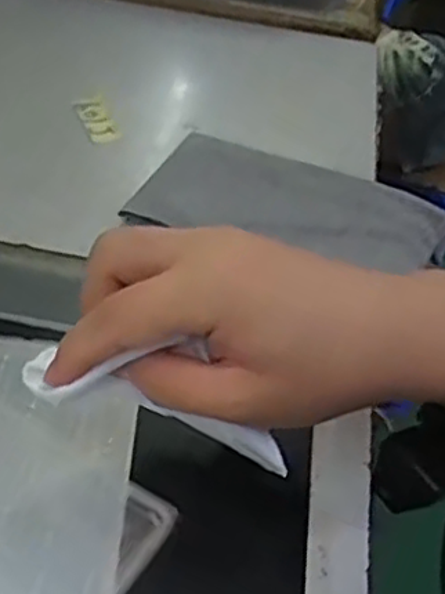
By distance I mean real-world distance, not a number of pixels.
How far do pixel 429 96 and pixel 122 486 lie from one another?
1007 mm

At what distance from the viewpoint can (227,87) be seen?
2.469 feet

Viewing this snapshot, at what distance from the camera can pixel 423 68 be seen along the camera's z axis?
1202 millimetres

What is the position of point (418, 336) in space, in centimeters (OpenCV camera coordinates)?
(7.3, 1.5, 31.0)

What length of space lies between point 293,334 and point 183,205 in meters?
0.21

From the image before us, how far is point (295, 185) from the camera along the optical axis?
1.677ft

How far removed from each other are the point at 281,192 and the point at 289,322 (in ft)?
0.75

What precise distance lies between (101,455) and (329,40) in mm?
489

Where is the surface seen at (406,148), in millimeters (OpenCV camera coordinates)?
(288, -233, 1293)

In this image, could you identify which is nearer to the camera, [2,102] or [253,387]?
[253,387]

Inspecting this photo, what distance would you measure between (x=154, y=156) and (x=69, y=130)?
6.1cm

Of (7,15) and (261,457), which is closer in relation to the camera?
(261,457)

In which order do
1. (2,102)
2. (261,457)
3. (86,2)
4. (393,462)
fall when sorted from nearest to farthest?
1. (261,457)
2. (393,462)
3. (2,102)
4. (86,2)

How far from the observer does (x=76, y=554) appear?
31.6cm

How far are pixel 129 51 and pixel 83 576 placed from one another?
55.0 centimetres

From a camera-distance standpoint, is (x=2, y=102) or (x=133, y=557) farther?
(x=2, y=102)

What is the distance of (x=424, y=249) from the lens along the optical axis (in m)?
0.52

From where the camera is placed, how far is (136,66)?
74.4 centimetres

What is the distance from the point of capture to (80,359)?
0.30 m

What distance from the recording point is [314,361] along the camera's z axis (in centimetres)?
29.6

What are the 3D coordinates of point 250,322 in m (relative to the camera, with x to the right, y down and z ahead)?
(0.010, 0.009, 0.289)

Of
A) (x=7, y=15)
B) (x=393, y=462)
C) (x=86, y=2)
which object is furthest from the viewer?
(x=86, y=2)

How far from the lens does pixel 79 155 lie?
0.52 meters
